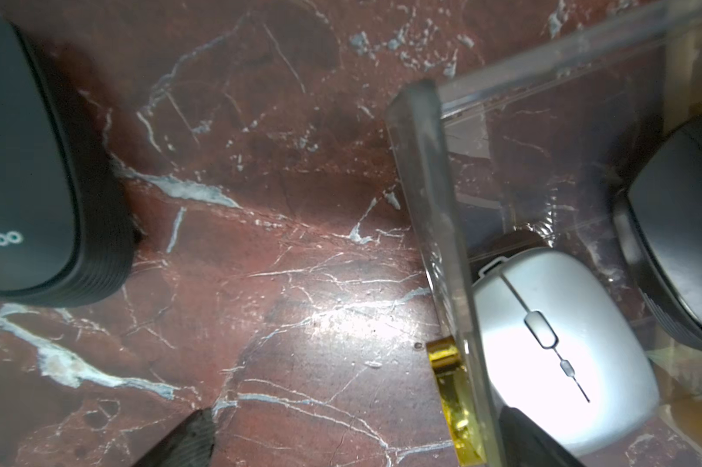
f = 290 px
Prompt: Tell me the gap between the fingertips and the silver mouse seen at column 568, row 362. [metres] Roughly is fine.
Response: ~0.09 metres

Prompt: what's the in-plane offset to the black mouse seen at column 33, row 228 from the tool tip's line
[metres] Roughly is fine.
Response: 0.11 metres left / 0.05 metres up

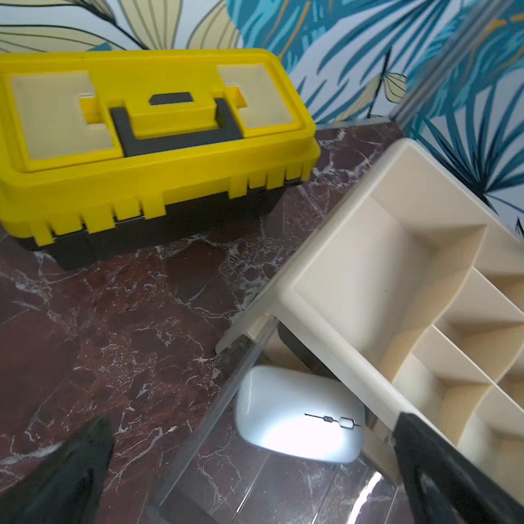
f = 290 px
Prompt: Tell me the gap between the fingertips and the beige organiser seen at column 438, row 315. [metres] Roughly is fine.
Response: ~0.16 metres

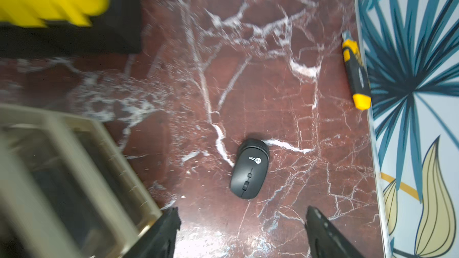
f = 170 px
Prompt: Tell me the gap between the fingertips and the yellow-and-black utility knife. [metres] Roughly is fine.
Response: ~0.37 metres

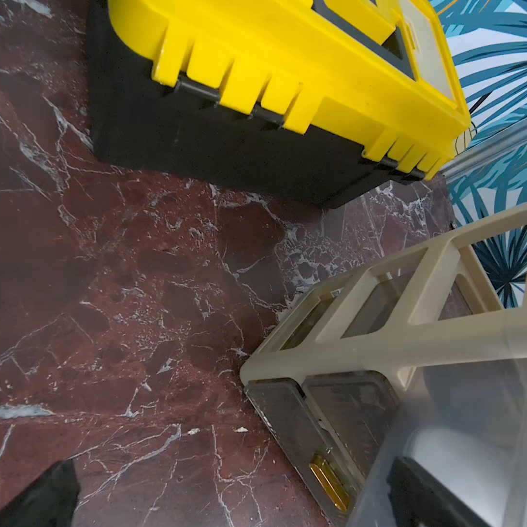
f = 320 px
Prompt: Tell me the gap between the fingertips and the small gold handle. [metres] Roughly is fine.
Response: ~0.21 metres

